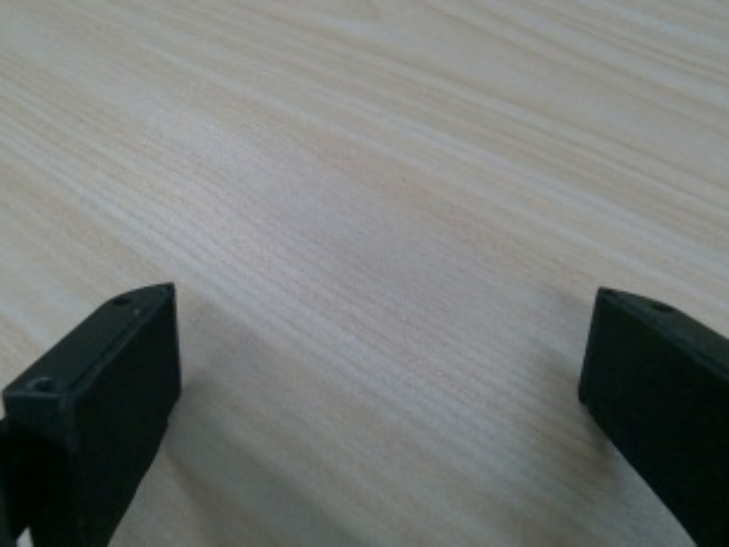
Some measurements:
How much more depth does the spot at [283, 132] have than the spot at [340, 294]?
0.8 inches

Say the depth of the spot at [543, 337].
4.5 inches

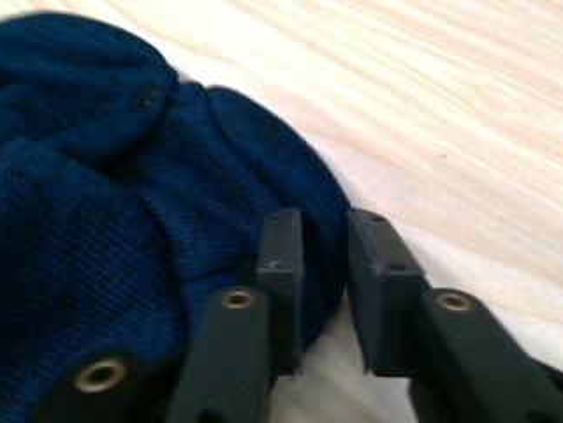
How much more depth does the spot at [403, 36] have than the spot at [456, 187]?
1.3 inches

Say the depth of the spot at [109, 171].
4.7 inches

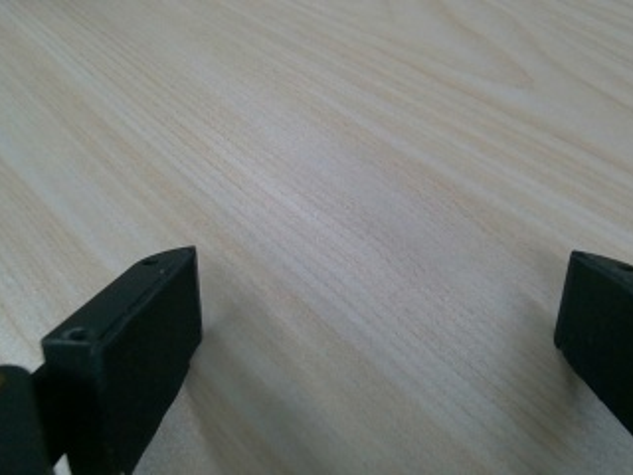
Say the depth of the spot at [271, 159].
5.1 inches

